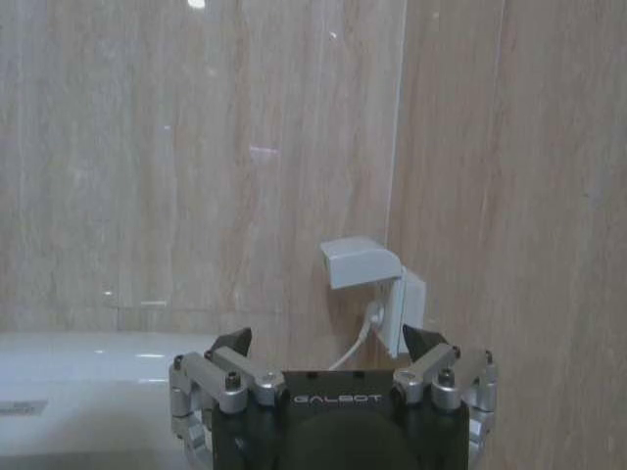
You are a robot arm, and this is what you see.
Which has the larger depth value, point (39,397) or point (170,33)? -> point (170,33)
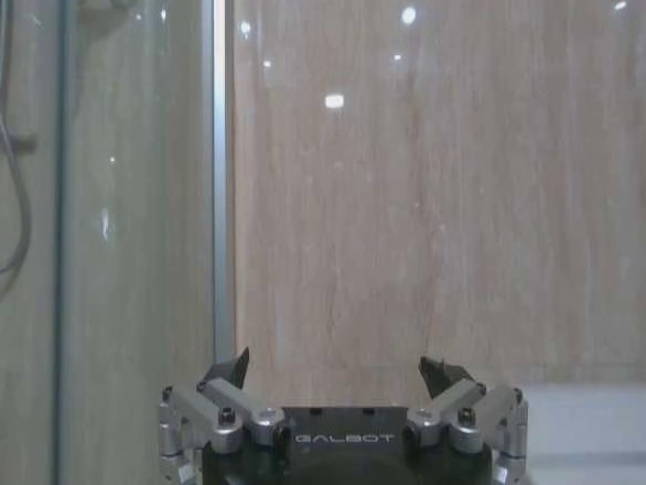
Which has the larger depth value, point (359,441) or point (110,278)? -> point (110,278)
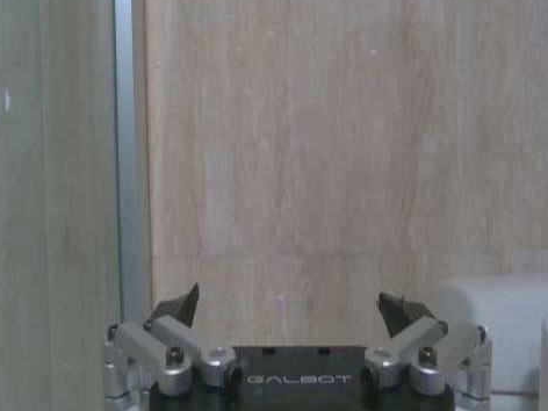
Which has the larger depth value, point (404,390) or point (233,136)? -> point (233,136)
